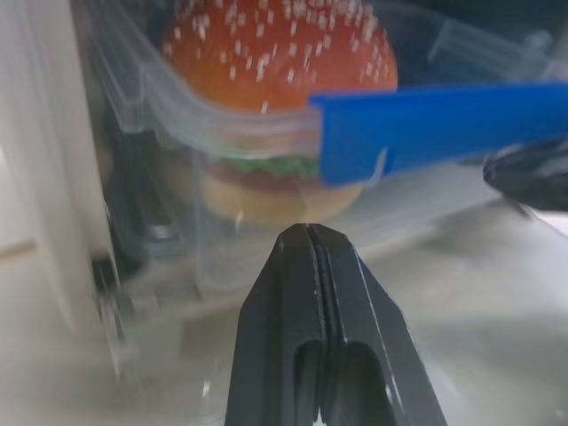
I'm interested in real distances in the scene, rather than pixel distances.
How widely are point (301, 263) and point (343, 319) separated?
0.015m

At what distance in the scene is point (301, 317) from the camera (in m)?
0.062

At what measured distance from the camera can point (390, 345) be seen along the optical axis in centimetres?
5.9

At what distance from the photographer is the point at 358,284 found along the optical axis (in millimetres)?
68

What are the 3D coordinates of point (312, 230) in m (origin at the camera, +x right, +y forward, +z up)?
(0.007, 0.085, -0.004)

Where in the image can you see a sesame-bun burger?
(267,53)

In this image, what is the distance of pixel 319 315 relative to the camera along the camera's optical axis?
0.206 ft

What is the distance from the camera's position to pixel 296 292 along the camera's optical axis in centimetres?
6.7

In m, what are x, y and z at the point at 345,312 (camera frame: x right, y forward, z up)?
(0.011, 0.063, -0.018)

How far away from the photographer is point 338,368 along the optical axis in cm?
6.1

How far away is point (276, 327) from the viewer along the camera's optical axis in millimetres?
63

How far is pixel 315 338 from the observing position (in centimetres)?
5.9
